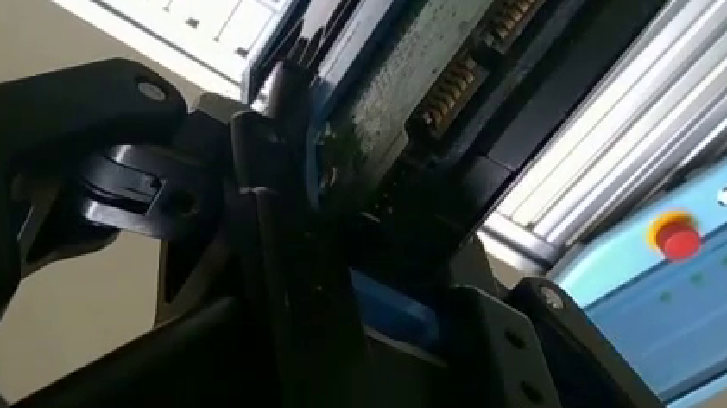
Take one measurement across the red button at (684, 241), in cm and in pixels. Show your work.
Physical size ≈ 3.1 cm
Edges: (657, 241), (700, 241)
Size in pixels = 700 − 657 = 43 px
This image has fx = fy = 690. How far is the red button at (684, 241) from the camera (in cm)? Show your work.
Depth = focal length × physical size / size in pixels = 690 × 3.1 / 43 = 49.7 cm
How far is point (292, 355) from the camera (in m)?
0.075
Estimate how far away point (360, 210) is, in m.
0.112
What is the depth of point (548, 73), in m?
0.101
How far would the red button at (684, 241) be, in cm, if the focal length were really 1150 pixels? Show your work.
Depth = focal length × physical size / size in pixels = 1150 × 3.1 / 43 = 82.9 cm
